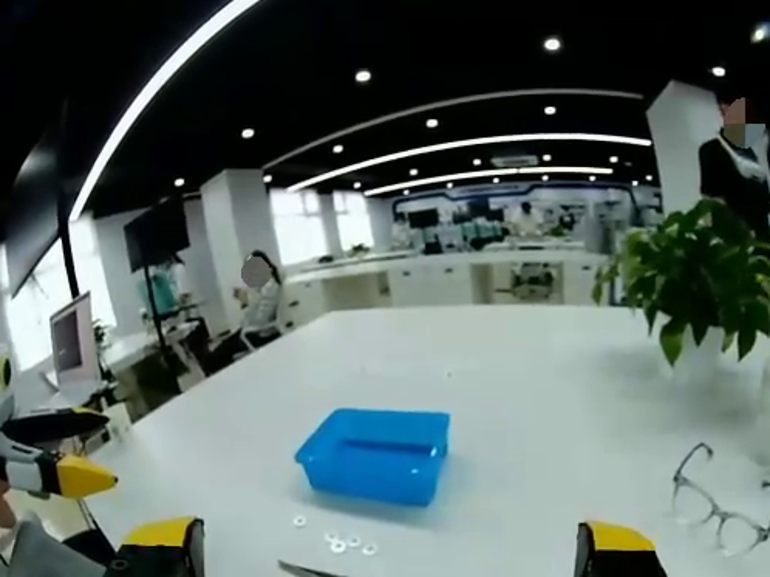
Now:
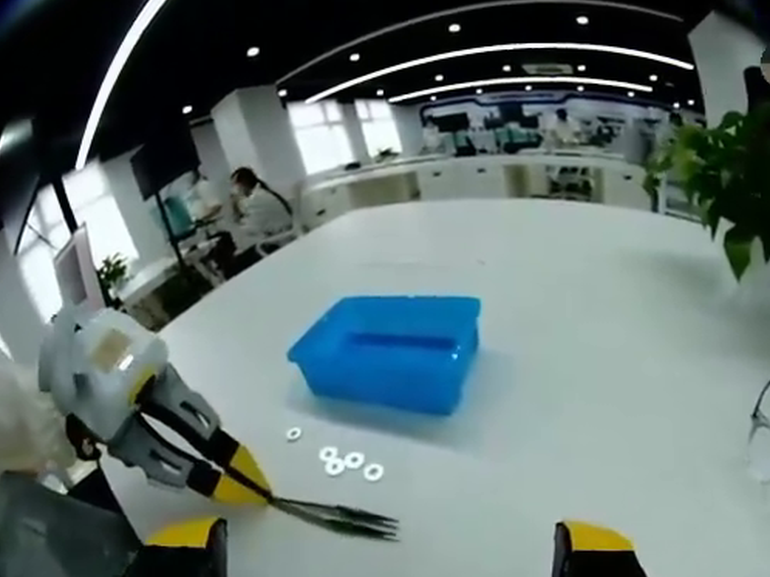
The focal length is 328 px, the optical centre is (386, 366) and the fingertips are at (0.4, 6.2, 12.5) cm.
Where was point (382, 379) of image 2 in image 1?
[376, 479]
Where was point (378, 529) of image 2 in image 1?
out of view
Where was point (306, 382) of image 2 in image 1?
[309, 480]
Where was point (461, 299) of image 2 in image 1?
[434, 414]
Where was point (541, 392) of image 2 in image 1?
[500, 484]
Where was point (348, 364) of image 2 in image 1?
[345, 466]
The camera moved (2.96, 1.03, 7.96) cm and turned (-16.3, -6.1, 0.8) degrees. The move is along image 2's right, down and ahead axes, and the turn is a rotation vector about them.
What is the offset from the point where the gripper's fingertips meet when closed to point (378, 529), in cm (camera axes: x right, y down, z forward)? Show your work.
In image 1: out of view, so can't triangulate
Depth ~ 20.8 cm
Right of the camera ~ -0.6 cm
Down from the camera ~ 11.3 cm
Offset = (right, down, depth) - fingertips = (-0.6, 11.3, 20.8) - (0.4, 6.2, 12.5) = (-1.0, 5.1, 8.3) cm
Would closing now pinch that exact spot? no
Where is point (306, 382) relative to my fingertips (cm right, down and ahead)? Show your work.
In image 1: (309, 480)
Lens distortion: too large to triangulate
Depth ~ 33.3 cm
Right of the camera ~ -8.3 cm
Down from the camera ~ 1.7 cm
Offset = (right, down, depth) - fingertips = (-8.3, 1.7, 33.3) - (0.4, 6.2, 12.5) = (-8.7, -4.5, 20.8) cm
Would closing now pinch that exact spot? no
